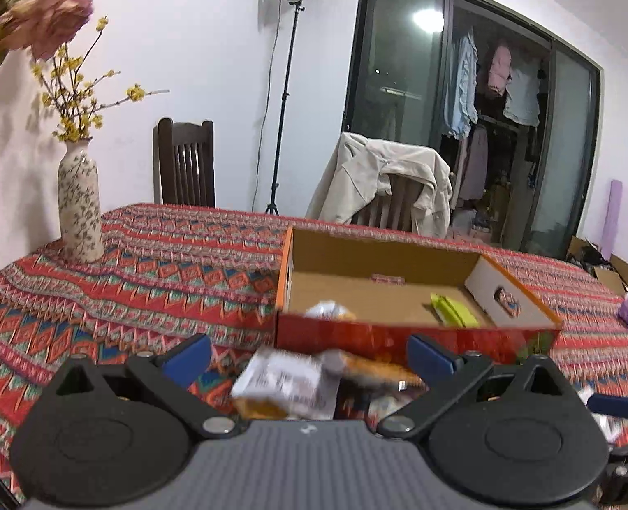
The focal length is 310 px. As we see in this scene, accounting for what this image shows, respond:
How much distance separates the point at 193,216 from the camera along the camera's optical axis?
2.187 ft

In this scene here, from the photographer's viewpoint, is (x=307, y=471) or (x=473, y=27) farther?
(x=473, y=27)

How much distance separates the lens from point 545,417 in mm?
49

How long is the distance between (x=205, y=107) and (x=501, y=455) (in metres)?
1.268

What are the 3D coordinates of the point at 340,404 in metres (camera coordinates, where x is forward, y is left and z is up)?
(0.218, -0.021, -0.115)

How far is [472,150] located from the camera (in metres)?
2.962

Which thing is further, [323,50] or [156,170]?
[323,50]

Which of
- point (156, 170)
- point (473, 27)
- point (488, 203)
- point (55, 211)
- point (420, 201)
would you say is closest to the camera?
point (55, 211)

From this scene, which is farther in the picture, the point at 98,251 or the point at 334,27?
the point at 334,27

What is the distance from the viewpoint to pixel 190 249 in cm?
50.0

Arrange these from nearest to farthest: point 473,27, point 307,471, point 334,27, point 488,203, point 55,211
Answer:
point 307,471 → point 55,211 → point 334,27 → point 473,27 → point 488,203

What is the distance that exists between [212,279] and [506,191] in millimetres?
4191

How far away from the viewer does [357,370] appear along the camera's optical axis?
21.0 centimetres

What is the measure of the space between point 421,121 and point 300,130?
2.928 feet

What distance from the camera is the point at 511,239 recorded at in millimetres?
3303

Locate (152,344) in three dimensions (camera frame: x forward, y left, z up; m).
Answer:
(0.270, 0.162, -0.089)

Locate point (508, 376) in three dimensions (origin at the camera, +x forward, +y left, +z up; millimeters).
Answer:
(78, -62, -38)

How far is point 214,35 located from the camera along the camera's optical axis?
3.104 feet

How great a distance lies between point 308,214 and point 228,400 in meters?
1.153

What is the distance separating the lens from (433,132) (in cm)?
191.0

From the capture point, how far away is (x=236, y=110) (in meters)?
1.365

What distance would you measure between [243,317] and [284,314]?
11.9cm

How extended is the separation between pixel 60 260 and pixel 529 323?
69.0cm
